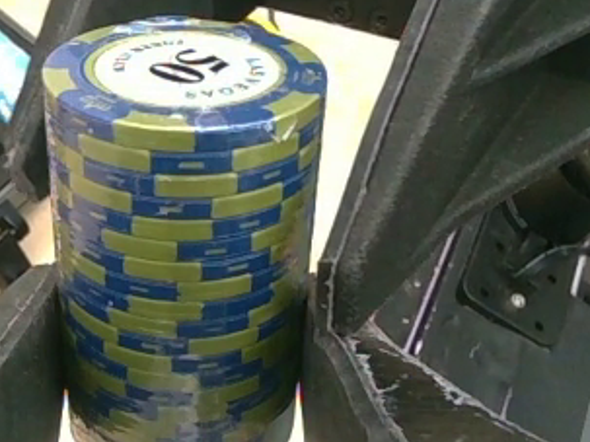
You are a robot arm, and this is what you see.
In camera coordinates, the surface at (191, 133) has a depth of 10.1 centimetres.
As for the surface at (59, 326) and the surface at (497, 423), the farther away is the surface at (59, 326).
Depth-wise, of the surface at (320, 433) and the surface at (191, 283), the nearer is the surface at (320, 433).
Seen from the camera, the surface at (402, 374) lies at a depth of 9.9 centimetres.
The distance from the camera to the surface at (330, 396) is 9.2 centimetres.
